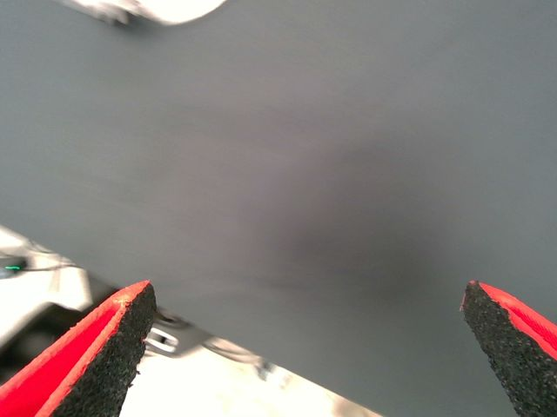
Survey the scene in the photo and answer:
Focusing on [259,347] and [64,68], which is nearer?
[64,68]

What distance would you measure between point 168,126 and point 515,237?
24.7cm

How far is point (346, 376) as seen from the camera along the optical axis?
27.1 centimetres

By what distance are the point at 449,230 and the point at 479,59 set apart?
0.108 meters

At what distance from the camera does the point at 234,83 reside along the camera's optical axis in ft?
0.690

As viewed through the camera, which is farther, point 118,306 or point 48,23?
point 48,23

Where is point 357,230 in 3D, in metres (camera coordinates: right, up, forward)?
(0.054, -0.011, 0.233)

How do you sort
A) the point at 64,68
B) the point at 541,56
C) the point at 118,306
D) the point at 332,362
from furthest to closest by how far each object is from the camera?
1. the point at 332,362
2. the point at 64,68
3. the point at 541,56
4. the point at 118,306

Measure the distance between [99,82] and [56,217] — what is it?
0.353 ft

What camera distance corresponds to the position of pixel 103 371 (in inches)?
2.76

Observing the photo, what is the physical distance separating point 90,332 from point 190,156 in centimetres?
16.8

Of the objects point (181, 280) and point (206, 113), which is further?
point (181, 280)

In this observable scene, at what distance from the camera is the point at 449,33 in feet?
0.632

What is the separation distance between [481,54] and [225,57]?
152 millimetres

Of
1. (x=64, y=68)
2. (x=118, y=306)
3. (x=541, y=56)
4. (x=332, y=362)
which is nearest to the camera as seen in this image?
(x=118, y=306)

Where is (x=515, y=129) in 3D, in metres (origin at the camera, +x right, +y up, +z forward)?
(0.147, 0.053, 0.206)

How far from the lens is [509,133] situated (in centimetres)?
20.7

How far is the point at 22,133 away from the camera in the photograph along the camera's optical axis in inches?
9.12

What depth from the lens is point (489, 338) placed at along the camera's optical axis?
0.282ft

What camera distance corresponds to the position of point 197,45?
20.5cm

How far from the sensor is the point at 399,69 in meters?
0.200

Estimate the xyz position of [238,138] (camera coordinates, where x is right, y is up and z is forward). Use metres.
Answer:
(-0.027, 0.050, 0.221)

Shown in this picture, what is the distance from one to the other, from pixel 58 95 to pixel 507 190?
0.304 metres
